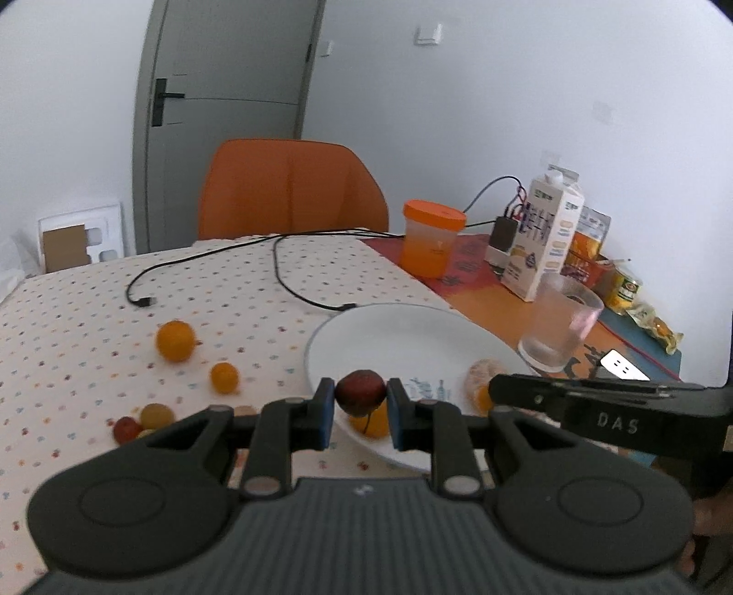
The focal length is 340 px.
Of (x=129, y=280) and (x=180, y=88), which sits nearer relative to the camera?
(x=129, y=280)

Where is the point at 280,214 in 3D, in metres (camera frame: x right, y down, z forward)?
(-0.193, -0.214, 0.768)

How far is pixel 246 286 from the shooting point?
41.4 centimetres

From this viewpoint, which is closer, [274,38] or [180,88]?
[180,88]

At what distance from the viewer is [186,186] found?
1.44 metres

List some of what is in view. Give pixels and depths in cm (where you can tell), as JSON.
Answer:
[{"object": "dark red fruit", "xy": [360, 391], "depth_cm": 14.1}, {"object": "orange-lidded cup", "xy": [431, 238], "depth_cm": 50.5}, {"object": "white plate", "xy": [403, 334], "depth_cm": 34.7}, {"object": "milk carton", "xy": [542, 238], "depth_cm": 48.0}, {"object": "black cable", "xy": [279, 280]}, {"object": "orange chair", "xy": [288, 192], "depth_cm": 77.4}]

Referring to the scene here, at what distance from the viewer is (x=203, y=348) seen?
29.9 centimetres

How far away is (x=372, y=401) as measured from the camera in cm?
14.1

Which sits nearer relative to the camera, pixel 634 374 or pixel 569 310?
pixel 569 310

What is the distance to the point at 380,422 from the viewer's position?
0.23 meters

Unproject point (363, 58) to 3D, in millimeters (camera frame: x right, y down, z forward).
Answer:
(3, -1047, 1171)

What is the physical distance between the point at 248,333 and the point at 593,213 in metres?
0.74

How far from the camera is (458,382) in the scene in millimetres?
313

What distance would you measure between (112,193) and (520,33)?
1733mm

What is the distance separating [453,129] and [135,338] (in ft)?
3.32

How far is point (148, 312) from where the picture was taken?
328 mm

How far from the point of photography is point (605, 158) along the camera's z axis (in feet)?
1.97

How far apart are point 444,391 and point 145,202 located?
163.0 cm
